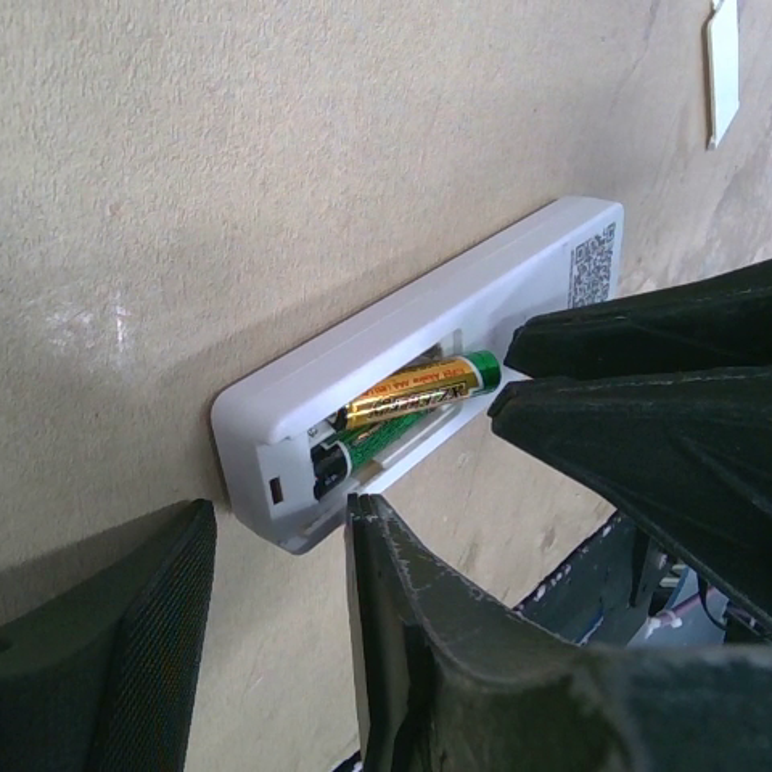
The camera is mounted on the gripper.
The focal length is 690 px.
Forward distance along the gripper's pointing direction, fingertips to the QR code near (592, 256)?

86 mm.

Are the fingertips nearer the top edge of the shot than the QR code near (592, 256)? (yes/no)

No.

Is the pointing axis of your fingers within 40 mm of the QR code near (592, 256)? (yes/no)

No.

